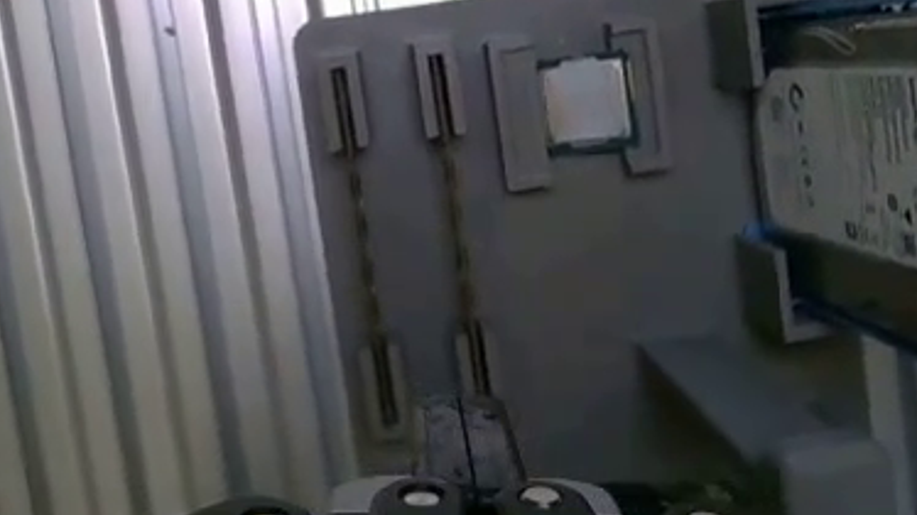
The ram — depth? Use millimeters.
375 millimetres

Compare the depth of the silver hard drive and the grey holder tray; which is closer to the camera?
the silver hard drive

How far does the slatted metal table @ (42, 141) lie from the point of view of this shot? Use millimeters.
378 millimetres

Is the breadth of the small square processor chip smaller than 20 millimetres? Return a boolean.
false

How far is the grey holder tray @ (633, 288) located from the ram @ (457, 239)? Use millimeters.
73 millimetres

